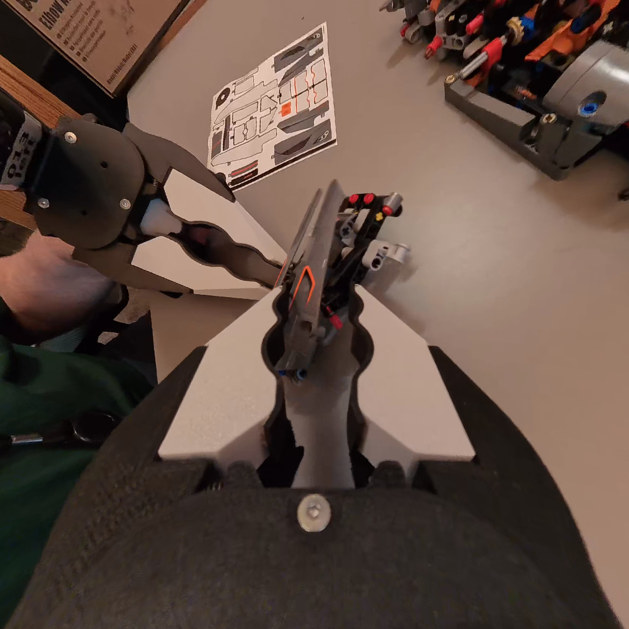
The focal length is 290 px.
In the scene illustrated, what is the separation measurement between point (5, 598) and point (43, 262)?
0.253 meters

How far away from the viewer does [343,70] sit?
25.4cm

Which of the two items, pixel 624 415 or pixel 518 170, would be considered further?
pixel 518 170

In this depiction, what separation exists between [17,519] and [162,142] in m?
0.247

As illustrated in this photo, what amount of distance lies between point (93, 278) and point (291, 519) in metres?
0.358

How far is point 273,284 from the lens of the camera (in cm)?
22.7

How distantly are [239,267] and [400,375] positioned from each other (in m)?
0.198

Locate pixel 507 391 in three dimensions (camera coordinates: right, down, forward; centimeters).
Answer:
(9.5, 3.8, 14.0)

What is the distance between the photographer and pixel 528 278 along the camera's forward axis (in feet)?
0.487

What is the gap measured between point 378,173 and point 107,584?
23.2cm

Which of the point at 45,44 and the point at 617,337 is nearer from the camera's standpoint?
the point at 617,337

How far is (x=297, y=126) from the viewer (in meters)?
0.263

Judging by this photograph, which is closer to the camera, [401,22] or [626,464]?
[626,464]

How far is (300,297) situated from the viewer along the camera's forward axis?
0.145 m

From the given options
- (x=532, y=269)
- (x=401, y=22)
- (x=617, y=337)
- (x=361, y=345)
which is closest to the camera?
(x=361, y=345)

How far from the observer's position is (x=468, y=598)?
0.040 meters

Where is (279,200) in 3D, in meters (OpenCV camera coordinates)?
(-0.031, -0.098, 0.248)

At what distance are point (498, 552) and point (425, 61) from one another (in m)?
0.291

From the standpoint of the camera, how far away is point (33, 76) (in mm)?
677

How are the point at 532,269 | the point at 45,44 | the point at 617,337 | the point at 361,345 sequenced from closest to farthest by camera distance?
the point at 361,345
the point at 617,337
the point at 532,269
the point at 45,44

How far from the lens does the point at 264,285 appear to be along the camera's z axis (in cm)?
19.7

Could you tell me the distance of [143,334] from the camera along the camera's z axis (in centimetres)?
39.6

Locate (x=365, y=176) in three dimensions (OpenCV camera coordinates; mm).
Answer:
(38, -103, 213)
